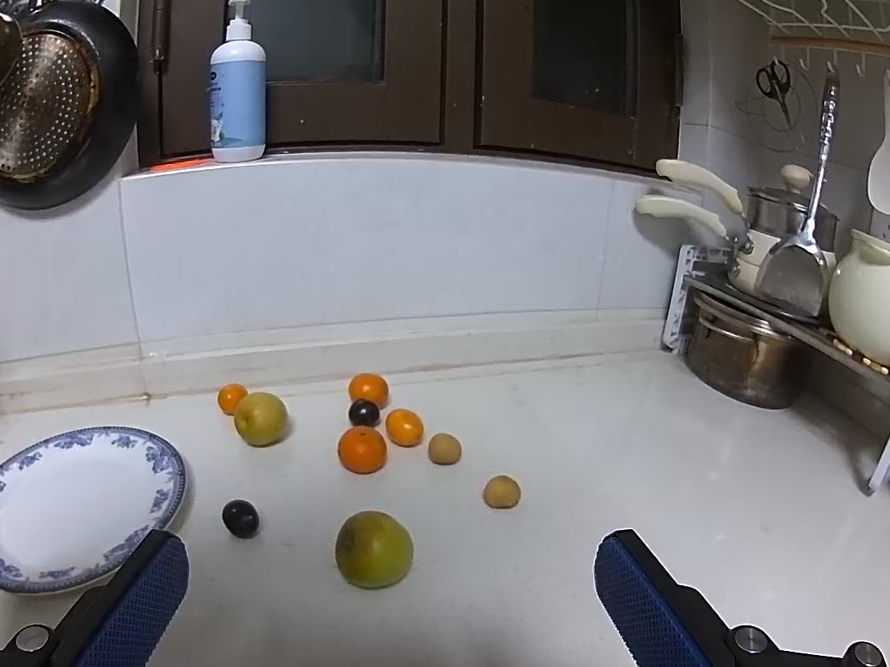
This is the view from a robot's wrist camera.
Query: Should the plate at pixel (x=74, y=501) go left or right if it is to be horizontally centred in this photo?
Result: Right
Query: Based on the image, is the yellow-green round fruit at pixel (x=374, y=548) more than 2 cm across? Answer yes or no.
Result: Yes
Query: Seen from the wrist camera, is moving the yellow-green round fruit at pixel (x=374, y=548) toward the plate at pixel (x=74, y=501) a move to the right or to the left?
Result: Left
